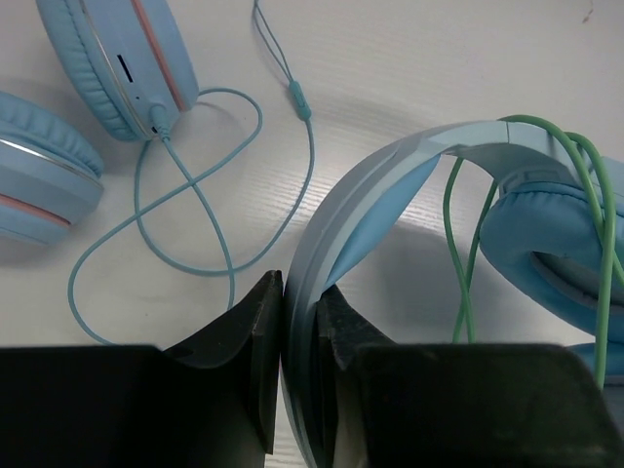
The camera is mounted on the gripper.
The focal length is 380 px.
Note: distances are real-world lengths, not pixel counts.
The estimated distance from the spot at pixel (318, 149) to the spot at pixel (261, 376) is 19.5 centimetres.
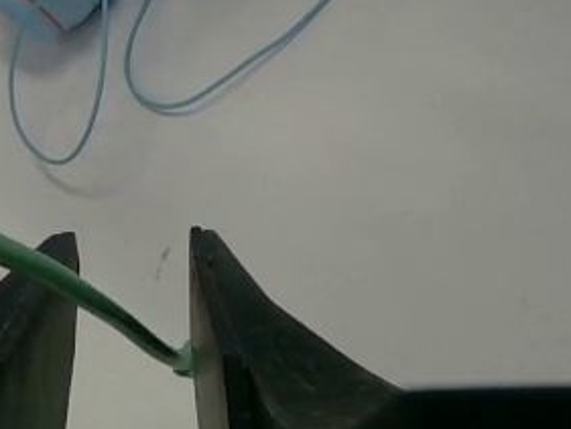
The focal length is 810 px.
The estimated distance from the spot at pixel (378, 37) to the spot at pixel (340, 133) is 4.1 centimetres.
